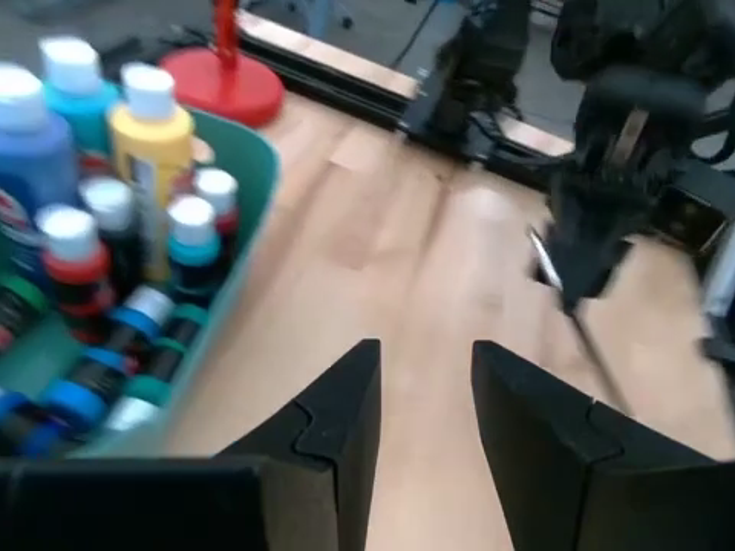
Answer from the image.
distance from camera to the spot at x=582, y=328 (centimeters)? 49 centimeters.
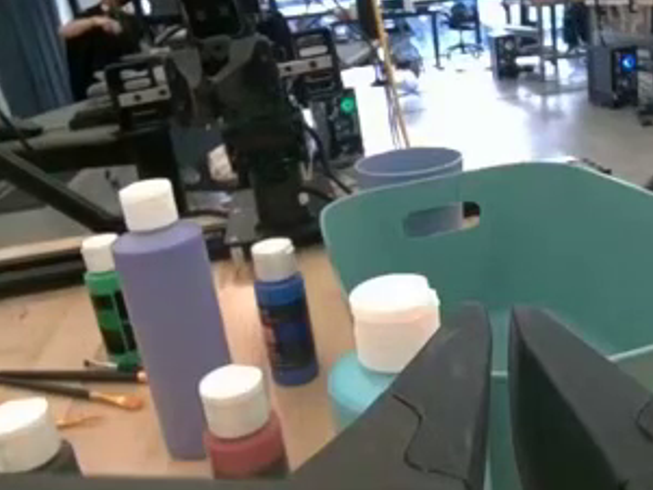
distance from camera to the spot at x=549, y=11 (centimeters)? 539 centimeters.
